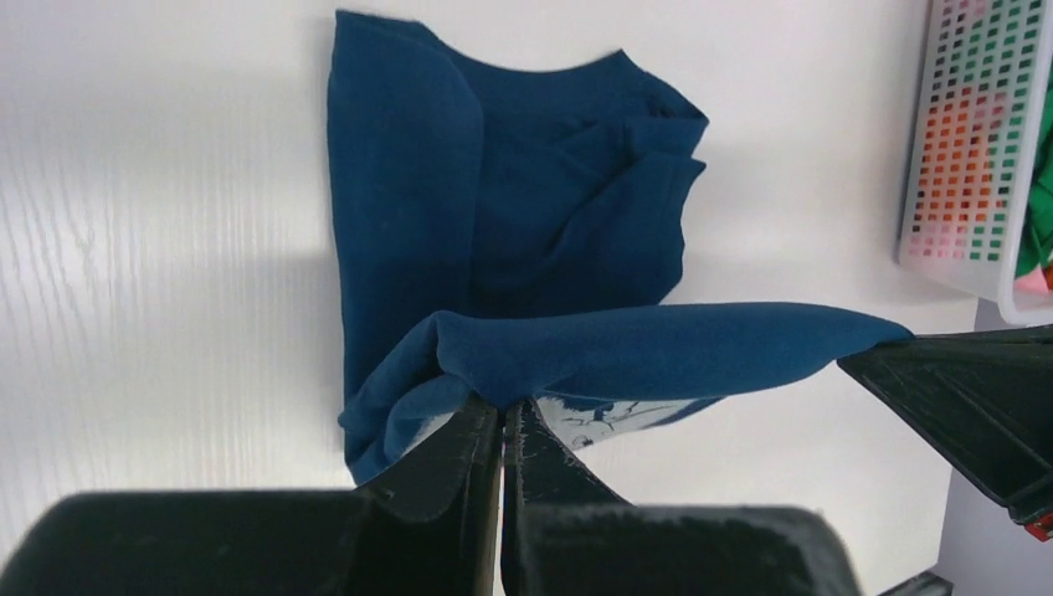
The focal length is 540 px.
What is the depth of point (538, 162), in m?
0.316
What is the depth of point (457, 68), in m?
0.279
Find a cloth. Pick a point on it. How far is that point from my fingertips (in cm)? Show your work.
Where the fingertips would meet: pixel (506, 390), depth ≈ 14.8 cm
Cloth: pixel (609, 363), depth ≈ 15.0 cm
Ahead = object depth - fingertip depth = 15.0 - 14.8 = 0.2 cm
Right of the fingertips ≈ 2.9 cm
Down from the fingertips ≈ -0.7 cm
Total distance = √(ahead² + right² + down²) = √(0.2² + 2.9² + (-0.7)²) = 3.0 cm
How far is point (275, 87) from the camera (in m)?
0.250
